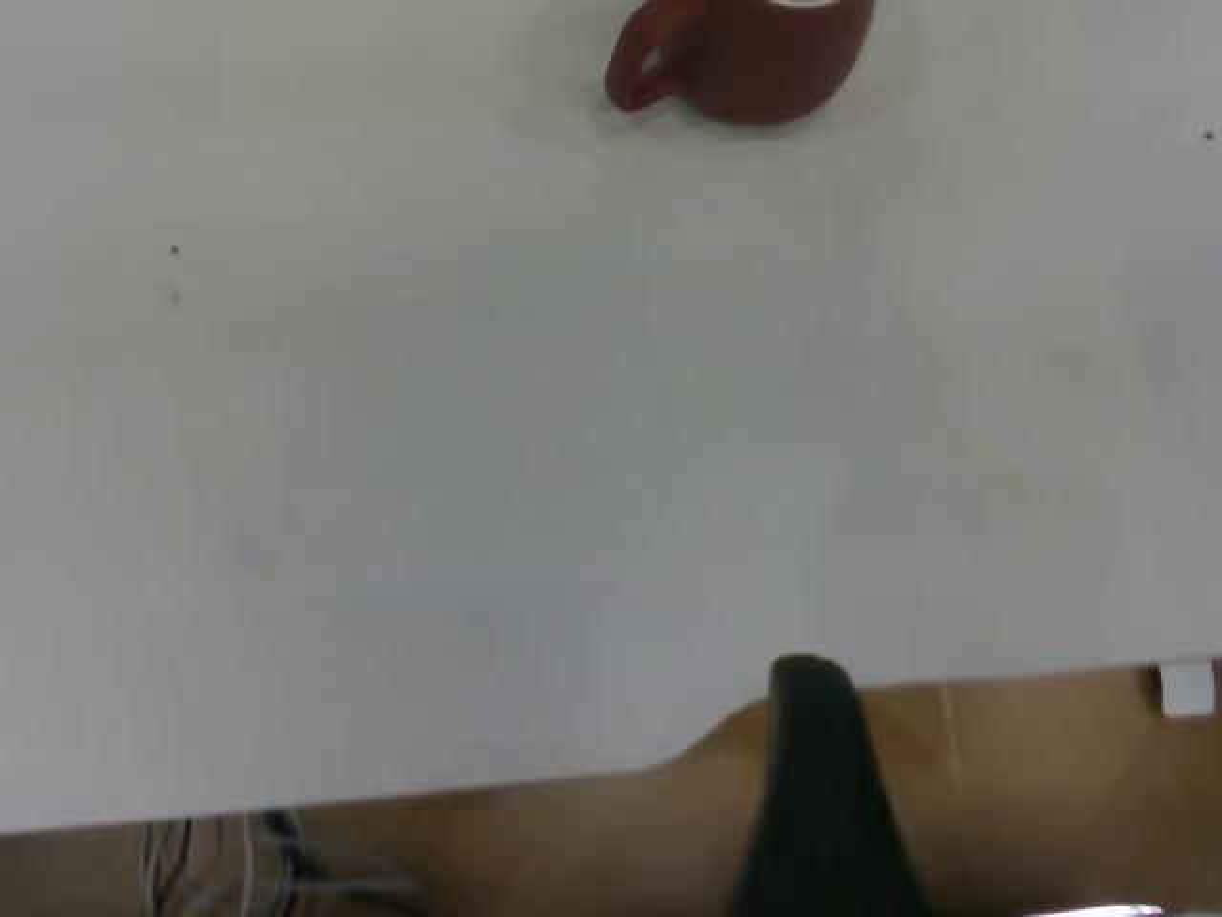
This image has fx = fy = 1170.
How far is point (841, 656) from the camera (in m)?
0.488
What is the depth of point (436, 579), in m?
0.482
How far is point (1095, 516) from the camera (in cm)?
51.3
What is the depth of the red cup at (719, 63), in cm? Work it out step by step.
Real span ≈ 11.0 cm
Endpoints: (610, 63), (854, 63)
Span in pixels = 854 - 610 = 244 px
Distance = focal length · real span / span in pixels = 1170 · 11.0 / 244 = 52.7 cm
